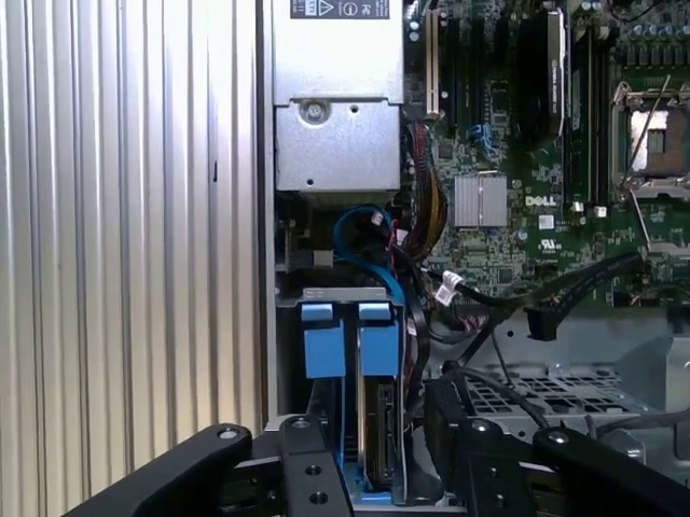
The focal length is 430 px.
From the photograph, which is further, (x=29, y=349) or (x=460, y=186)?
(x=29, y=349)

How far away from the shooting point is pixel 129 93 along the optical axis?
0.373 meters

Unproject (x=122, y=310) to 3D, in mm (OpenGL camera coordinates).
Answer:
(-200, -43, -378)

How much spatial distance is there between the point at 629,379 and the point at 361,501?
0.755 feet

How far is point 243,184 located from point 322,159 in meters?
0.185

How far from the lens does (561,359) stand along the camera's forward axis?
37.8 cm

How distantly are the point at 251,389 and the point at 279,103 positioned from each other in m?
0.264

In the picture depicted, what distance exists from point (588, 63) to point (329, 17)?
243 millimetres

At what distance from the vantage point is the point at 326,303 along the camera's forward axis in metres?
0.226

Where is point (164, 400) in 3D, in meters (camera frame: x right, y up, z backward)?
(-0.163, -0.123, -0.380)

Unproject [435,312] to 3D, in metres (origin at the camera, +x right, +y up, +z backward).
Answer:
(0.077, -0.043, -0.370)

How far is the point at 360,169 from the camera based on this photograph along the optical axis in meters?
0.214

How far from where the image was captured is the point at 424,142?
11.17 inches

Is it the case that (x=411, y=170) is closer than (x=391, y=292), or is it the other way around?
(x=391, y=292)

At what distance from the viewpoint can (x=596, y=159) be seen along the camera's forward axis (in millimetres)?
351

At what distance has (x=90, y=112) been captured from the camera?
0.372m

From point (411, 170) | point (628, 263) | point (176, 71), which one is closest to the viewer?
point (628, 263)

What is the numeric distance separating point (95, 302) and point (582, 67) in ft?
1.495

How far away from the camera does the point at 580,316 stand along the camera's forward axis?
377mm

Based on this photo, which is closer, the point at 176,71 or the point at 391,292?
the point at 391,292

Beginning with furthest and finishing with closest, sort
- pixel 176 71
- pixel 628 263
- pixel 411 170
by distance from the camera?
1. pixel 176 71
2. pixel 411 170
3. pixel 628 263

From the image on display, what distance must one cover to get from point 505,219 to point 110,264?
1.129ft

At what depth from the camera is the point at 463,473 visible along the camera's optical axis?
10.0 centimetres
